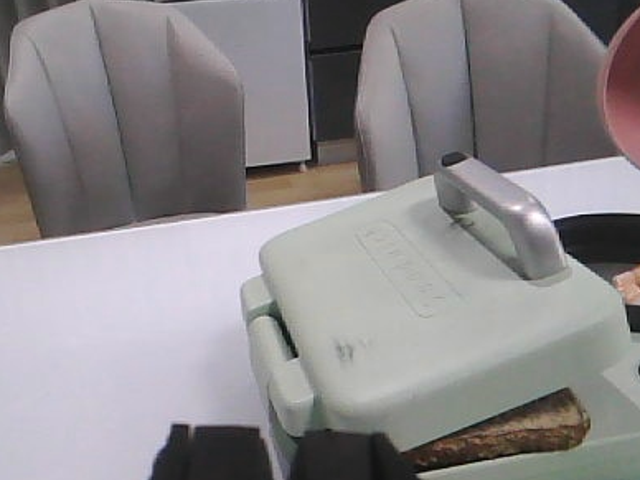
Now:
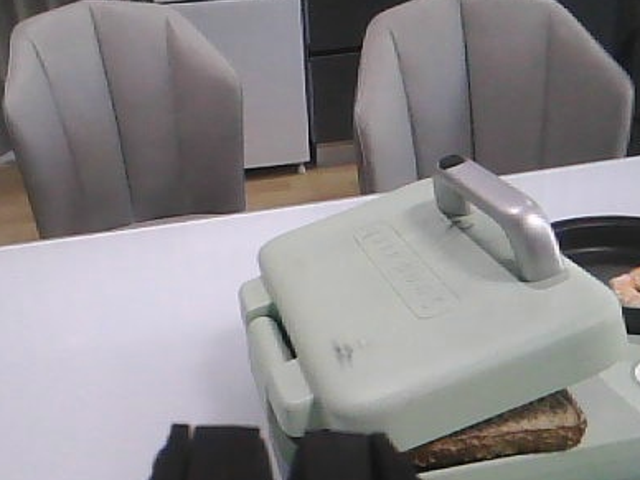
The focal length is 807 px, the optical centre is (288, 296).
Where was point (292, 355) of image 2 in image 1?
[294, 354]
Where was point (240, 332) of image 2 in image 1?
[241, 331]
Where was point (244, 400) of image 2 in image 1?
[245, 399]
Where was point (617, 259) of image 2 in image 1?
[620, 257]
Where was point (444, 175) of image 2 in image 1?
[446, 173]
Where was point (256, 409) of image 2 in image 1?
[257, 409]
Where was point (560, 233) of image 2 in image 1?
[562, 230]
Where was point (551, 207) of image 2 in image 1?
[553, 204]
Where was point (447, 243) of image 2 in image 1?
[449, 241]
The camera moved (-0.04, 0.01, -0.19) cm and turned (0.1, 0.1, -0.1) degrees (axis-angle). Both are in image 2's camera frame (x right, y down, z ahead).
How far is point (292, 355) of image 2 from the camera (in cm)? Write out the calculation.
Match in image 1: (294, 354)
Lens distortion: small
With the camera's turn undone = (294, 354) rotated by (-0.1, -0.1, 0.1) degrees = (292, 355)
Shift in x = 292 − 292 = 0 px, too small to triangulate
Depth by eye ≈ 50.3 cm
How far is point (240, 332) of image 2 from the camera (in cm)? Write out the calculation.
Match in image 1: (241, 331)
Lens distortion: small
With the camera's turn undone = (241, 331) rotated by (-0.1, -0.1, 0.1) degrees = (240, 332)
Shift in x = 240 − 240 = 0 px, too small to triangulate
Depth by eye ≈ 69.3 cm
